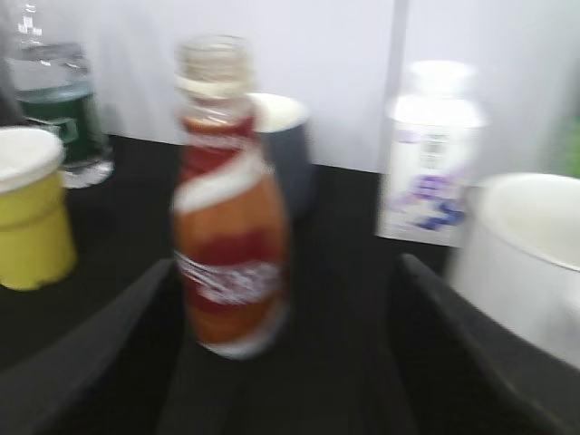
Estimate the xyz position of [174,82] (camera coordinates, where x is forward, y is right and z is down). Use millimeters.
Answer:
(460, -121, -122)

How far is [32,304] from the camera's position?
0.259m

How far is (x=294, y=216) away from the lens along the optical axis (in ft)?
1.029

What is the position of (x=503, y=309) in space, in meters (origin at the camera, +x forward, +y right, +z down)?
(0.199, 0.094, 0.048)

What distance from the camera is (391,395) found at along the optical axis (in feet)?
0.640

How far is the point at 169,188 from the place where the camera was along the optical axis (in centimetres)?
36.8

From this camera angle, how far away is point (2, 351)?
23.0cm

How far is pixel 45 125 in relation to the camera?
14.15 inches

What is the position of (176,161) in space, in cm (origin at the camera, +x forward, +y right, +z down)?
(41.6, -10.8, -3.7)

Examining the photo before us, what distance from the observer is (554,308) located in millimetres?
180

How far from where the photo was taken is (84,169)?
0.379 metres

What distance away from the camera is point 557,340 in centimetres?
18.4
